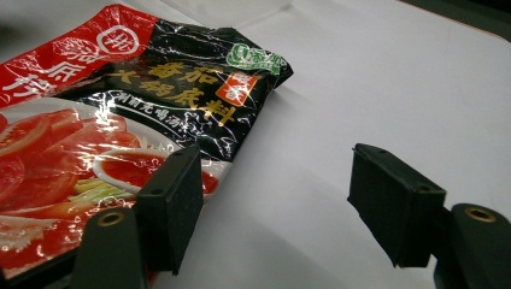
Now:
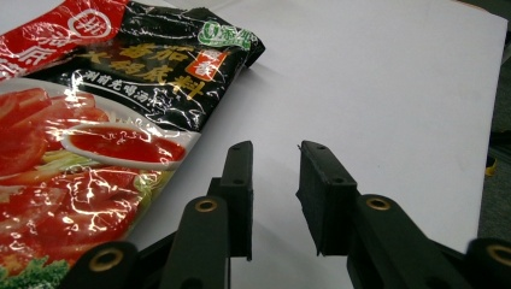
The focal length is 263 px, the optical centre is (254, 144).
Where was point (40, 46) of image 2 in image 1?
[69, 61]
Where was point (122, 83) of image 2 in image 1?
[153, 106]
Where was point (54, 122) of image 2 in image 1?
[86, 146]
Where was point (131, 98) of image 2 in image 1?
[163, 122]
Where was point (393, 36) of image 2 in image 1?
[415, 63]
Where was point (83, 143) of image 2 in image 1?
[115, 171]
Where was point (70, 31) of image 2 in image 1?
[98, 47]
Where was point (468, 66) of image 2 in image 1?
[492, 97]
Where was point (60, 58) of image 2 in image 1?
[90, 76]
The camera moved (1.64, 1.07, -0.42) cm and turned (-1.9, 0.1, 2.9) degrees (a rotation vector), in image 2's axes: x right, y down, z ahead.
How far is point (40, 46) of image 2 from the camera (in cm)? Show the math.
Same point in image 1: (69, 61)
Lens distortion: small
Without the rotation = (69, 61) rotated by (1.9, -0.1, -2.9) degrees = (62, 61)
Parallax in x = 62 - 40 = 22 px
Pixels from centre = 62 - 254 = -192 px
Depth = (focal length * move right - pixels from centre * move ahead) / parallax = (263 * 1.64 - (-192) * (-0.42)) / 22 = (431.32 - 80.64) / 22 = 350.68 / 22 = 15.9 cm
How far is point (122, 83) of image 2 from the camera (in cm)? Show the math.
Same point in image 1: (153, 106)
Lens distortion: small
Without the rotation = (153, 106) rotated by (1.9, -0.1, -2.9) degrees = (150, 102)
Parallax in x = 150 - 122 = 28 px
Pixels from centre = 150 - 254 = -104 px
Depth = (focal length * move right - pixels from centre * move ahead) / parallax = (263 * 1.64 - (-104) * (-0.42)) / 28 = (431.32 - 43.68) / 28 = 387.64 / 28 = 13.8 cm
